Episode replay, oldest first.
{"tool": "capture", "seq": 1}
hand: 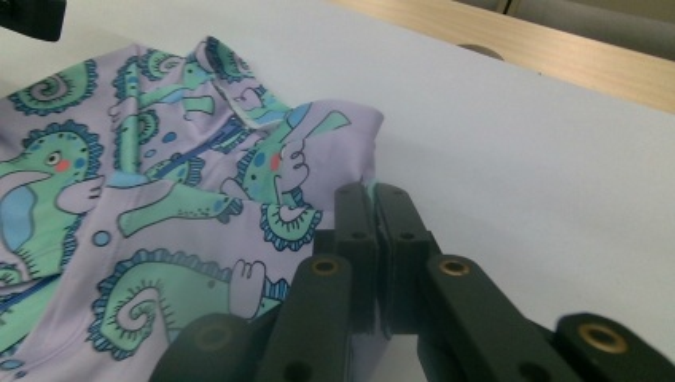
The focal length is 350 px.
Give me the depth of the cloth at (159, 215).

roughly 14.7 cm

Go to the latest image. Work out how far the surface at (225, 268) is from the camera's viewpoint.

roughly 12.8 cm

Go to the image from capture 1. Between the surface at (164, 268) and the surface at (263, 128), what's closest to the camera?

the surface at (164, 268)

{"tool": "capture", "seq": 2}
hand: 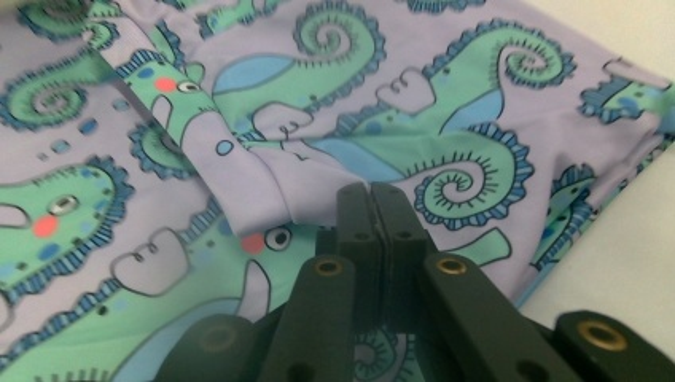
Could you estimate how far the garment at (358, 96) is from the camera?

roughly 15.2 cm

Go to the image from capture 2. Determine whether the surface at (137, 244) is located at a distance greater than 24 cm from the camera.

nope

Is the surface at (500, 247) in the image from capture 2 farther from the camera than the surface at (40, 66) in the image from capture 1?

nope

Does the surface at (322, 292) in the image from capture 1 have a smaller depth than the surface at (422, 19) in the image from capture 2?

yep

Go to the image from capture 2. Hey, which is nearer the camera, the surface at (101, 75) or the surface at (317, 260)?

the surface at (317, 260)

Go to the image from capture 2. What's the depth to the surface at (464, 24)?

roughly 17.3 cm

